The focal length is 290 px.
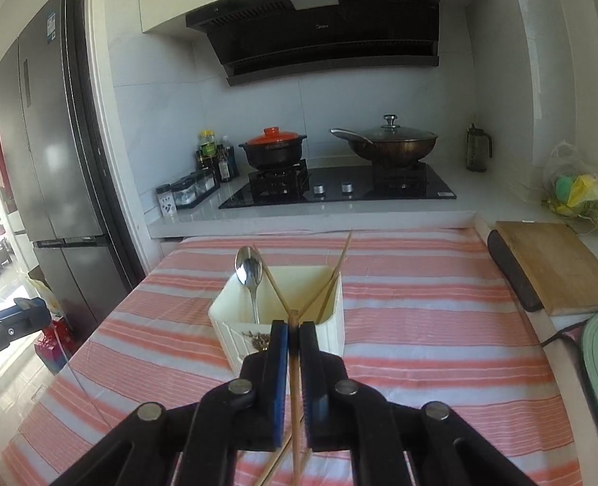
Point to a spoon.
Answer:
(249, 273)

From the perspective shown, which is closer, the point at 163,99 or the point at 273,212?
the point at 273,212

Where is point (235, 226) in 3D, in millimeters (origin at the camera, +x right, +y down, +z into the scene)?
(-187, -50, 851)

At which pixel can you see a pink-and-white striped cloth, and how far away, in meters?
(440, 326), 0.431 meters

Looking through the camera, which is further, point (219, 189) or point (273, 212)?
point (219, 189)

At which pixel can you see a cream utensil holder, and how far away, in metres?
(330,338), 0.332 metres

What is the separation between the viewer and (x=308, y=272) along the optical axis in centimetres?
42.8

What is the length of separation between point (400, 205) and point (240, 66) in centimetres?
87.5

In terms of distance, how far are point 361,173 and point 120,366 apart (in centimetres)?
101.1

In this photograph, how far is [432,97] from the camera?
1.05m

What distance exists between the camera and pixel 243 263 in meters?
0.43

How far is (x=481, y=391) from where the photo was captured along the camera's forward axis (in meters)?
0.30

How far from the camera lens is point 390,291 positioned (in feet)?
1.76

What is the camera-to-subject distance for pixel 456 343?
15.37 inches

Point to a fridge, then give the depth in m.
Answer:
(53, 159), 0.826 m

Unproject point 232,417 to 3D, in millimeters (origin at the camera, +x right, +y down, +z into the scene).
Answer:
(-16, 43, 63)

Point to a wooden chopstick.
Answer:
[295,422]

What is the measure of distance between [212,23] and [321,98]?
1.859ft

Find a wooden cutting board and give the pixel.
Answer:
(554, 264)

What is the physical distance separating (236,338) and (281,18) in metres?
1.07

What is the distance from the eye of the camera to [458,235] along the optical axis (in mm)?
686

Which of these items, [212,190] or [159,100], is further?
[212,190]

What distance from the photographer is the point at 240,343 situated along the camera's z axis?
0.35 meters
